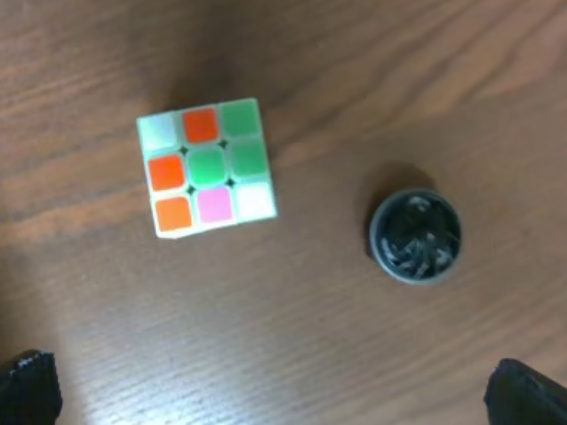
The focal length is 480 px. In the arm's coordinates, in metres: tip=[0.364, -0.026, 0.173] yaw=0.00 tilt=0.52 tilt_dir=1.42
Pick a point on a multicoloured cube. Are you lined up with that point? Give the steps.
Multicoloured cube: pixel (204, 140)
Spot straight below the gripper: (239, 306)
Error right in the image ≈ -0.019 m
Error up in the image ≈ 0.080 m
Image right, in the arm's axes = (cos(yaw), sin(yaw)) = (cos(0.00), sin(0.00)) = (1.000, 0.000)
Image up, in the arm's axes = (-sin(yaw), cos(yaw)) = (0.000, 1.000)
Move = error right × image right + error up × image up = -0.019 × (1.000, 0.000) + 0.080 × (0.000, 1.000) = (-0.019, 0.080) m
New position = tip + move = (0.364, -0.026) + (-0.019, 0.080) = (0.345, 0.054) m
Distance to move = √((-0.019)² + 0.080²) = 0.082 m
Lined up (within 0.02 m)? 0.082 ≥ 0.02, so no
